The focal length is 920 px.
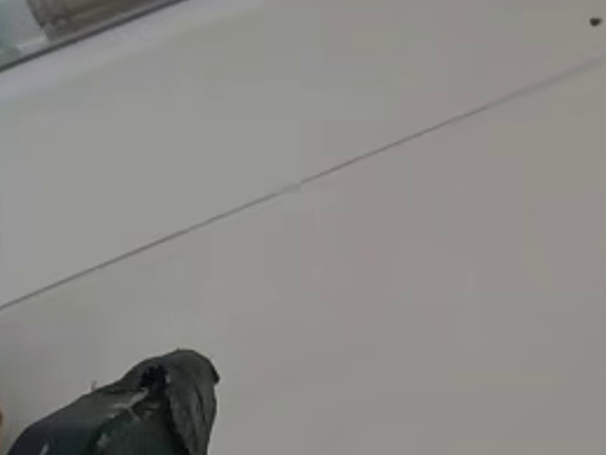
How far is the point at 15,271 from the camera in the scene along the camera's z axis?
32.5 cm

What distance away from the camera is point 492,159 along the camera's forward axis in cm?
29.0

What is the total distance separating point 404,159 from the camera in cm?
30.6

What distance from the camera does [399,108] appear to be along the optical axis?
0.334 meters

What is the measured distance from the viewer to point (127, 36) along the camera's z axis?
470 millimetres

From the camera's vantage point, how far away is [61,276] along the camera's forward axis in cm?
31.3

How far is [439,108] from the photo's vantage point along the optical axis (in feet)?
1.069

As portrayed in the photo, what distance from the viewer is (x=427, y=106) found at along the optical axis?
330 mm
